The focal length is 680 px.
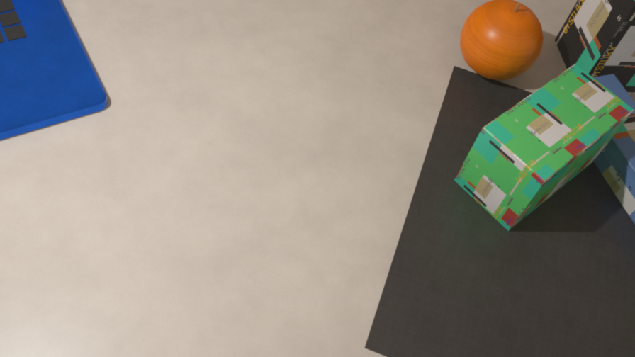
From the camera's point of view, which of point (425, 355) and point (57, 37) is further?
point (57, 37)

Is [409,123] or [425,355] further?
[409,123]

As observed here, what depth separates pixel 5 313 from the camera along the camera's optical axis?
474 millimetres

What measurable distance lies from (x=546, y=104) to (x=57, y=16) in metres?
0.44

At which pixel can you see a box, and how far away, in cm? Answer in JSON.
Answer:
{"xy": [541, 144], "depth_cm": 53.2}

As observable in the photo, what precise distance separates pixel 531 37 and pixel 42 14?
1.478ft

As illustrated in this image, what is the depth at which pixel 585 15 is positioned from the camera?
0.67 m

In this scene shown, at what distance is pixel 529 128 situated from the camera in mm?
540

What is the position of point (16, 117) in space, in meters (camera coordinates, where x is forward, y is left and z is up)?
(0.555, 0.247, 0.050)

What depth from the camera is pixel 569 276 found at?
55.5 centimetres

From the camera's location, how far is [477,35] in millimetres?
630

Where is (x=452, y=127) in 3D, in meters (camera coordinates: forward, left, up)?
(0.630, -0.126, 0.047)

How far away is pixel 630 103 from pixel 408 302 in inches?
11.70

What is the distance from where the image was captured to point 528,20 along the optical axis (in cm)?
62.5

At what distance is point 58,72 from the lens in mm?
588

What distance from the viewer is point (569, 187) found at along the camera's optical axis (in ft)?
2.00

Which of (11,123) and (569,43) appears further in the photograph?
(569,43)

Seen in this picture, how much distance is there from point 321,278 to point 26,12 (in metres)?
0.37
